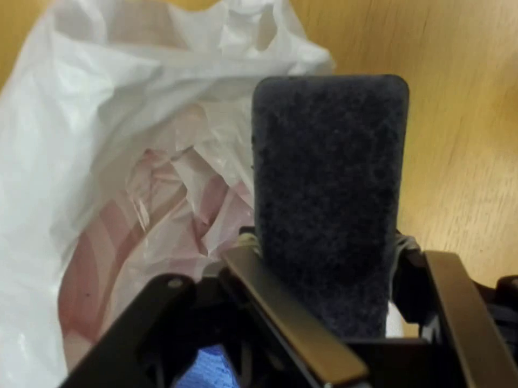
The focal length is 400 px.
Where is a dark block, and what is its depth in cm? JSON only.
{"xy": [332, 162], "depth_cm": 13.1}
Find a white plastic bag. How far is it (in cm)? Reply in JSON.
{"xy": [29, 150], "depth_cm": 17.0}
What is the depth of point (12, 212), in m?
0.178
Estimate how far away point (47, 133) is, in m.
0.167
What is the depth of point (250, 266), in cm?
12.3
